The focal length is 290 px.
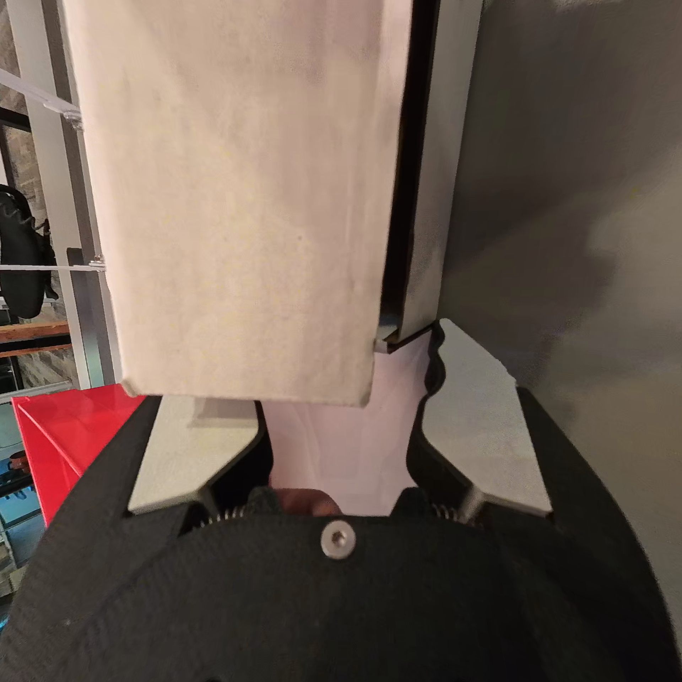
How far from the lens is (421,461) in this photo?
70 millimetres

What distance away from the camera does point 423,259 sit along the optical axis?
10.8 cm

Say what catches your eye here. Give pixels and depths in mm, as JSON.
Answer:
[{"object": "white mailer box", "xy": [236, 191], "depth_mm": 51}]

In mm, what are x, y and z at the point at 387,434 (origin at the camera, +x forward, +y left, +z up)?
(170, -28, -56)

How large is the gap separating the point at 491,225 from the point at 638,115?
0.163 ft

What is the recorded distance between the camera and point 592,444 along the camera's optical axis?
11.6 centimetres

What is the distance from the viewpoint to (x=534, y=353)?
0.12 meters

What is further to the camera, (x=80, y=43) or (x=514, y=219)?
(x=514, y=219)

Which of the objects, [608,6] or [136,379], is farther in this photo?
[608,6]

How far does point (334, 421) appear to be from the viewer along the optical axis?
192 millimetres

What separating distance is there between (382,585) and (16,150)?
4665mm

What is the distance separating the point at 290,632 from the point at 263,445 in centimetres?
3.8

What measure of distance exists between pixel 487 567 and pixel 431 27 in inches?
5.24

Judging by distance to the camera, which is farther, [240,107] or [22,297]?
[22,297]

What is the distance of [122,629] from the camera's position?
0.04 m

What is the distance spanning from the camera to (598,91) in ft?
0.32

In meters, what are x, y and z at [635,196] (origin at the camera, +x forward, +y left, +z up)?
(0.097, -0.100, 0.049)

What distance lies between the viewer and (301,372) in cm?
6.0
